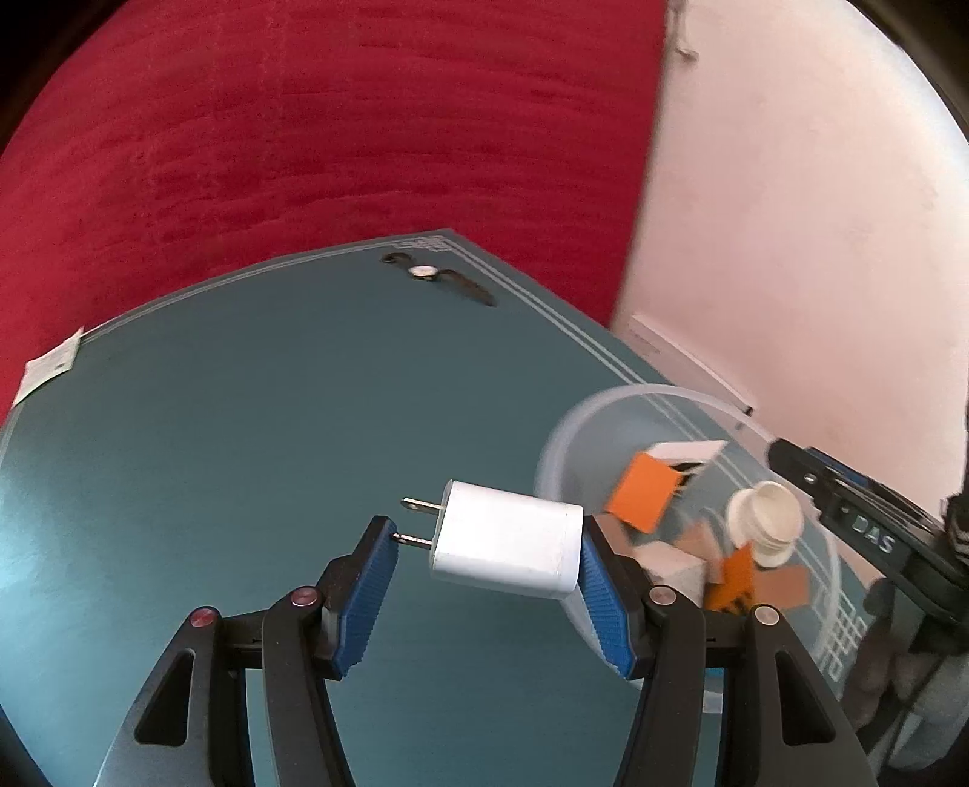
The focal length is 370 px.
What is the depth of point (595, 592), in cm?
8.6
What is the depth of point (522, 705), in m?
0.13
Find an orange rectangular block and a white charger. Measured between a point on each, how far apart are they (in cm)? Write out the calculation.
Orange rectangular block: at (647, 485), depth ~ 19.6 cm
White charger: at (496, 539), depth ~ 10.0 cm
Difference across the image ~ 8.9 cm
Depth difference = 19.6 - 10.0 = 9.6 cm
Distance = sqrt(difference across the image**2 + depth difference**2) = sqrt(8.9**2 + 9.6**2) = 13.1 cm
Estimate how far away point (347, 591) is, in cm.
7.3
